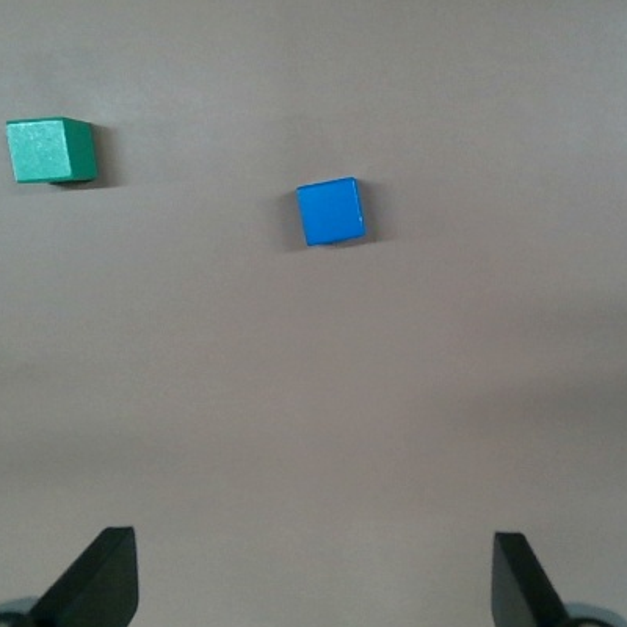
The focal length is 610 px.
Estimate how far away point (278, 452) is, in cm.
60.5
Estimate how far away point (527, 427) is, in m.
0.598
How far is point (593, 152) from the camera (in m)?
0.541
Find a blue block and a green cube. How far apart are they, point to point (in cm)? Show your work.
Blue block: at (328, 204), depth: about 50.5 cm
Green cube: at (49, 149), depth: about 49.3 cm
Difference in the image plane: about 23.2 cm
Depth difference = 50.5 - 49.3 = 1.2 cm
Total distance = sqrt(difference in the image plane^2 + depth difference^2) = sqrt(23.2^2 + 1.2^2) = 23.2 cm
